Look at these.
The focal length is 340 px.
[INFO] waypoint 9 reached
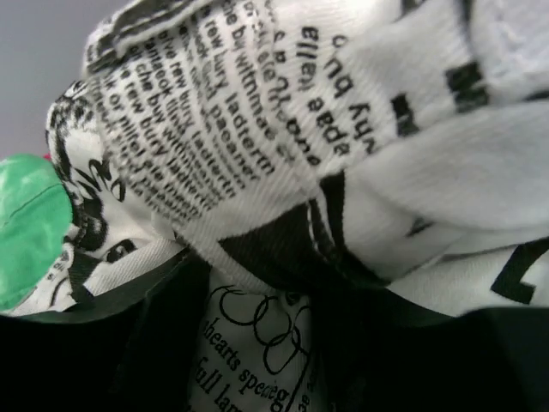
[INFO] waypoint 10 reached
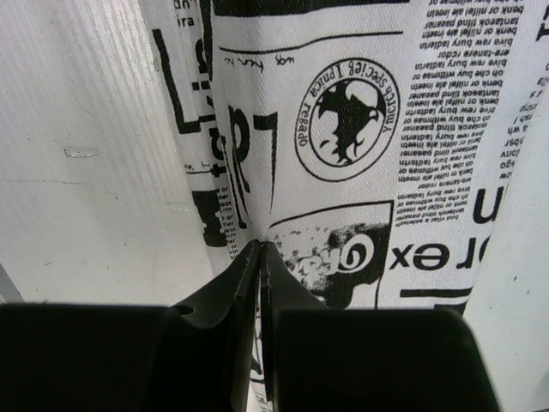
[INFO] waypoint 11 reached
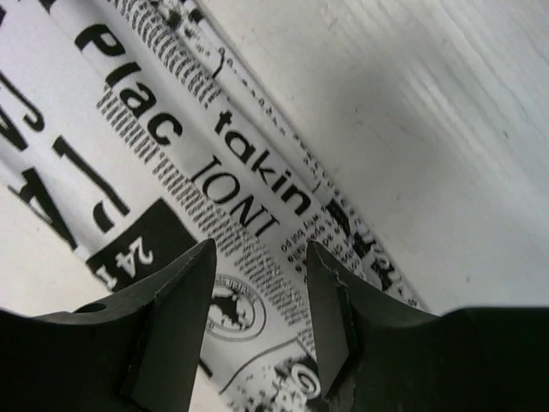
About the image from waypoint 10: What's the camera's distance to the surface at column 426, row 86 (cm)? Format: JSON {"result_cm": 12.9}
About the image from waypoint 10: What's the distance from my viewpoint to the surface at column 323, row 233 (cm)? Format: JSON {"result_cm": 15.7}
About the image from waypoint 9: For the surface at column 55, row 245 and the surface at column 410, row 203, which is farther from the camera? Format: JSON {"result": "surface at column 55, row 245"}
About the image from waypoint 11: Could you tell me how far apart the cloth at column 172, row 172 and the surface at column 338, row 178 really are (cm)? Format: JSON {"result_cm": 8.7}
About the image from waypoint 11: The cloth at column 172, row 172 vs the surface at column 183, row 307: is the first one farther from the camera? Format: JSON {"result": true}
